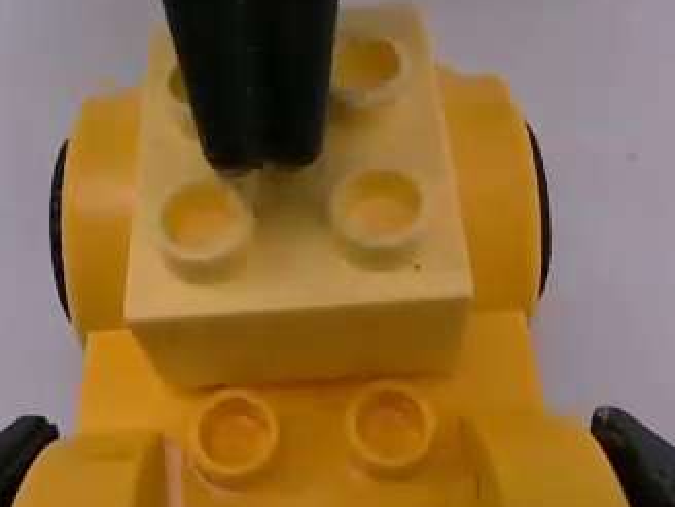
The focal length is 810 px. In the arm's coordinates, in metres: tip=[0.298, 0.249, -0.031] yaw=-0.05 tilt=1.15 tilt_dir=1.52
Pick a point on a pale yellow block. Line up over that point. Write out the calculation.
Pale yellow block: at (299, 343)
Where the gripper would land: (321, 458)
Error right in the image ~ -0.002 m
Error up in the image ~ 0.005 m
Image right, in the arm's axes = (cos(yaw), sin(yaw)) = (cos(-0.05), sin(-0.05)) = (0.999, -0.050)
Image up, in the arm's axes = (-sin(yaw), cos(yaw)) = (0.050, 0.999)
Move = error right * image right + error up * image up = -0.002 * (0.999, -0.050) + 0.005 * (0.050, 0.999) = (-0.002, 0.005) m
Goal = tip + move = (0.298, 0.249) + (-0.002, 0.005) = (0.296, 0.254) m
Length of the move = sqrt((-0.002)**2 + 0.005**2) = 0.005 m
Already lined up (within 0.02 m)? 0.005 < 0.02, so yes
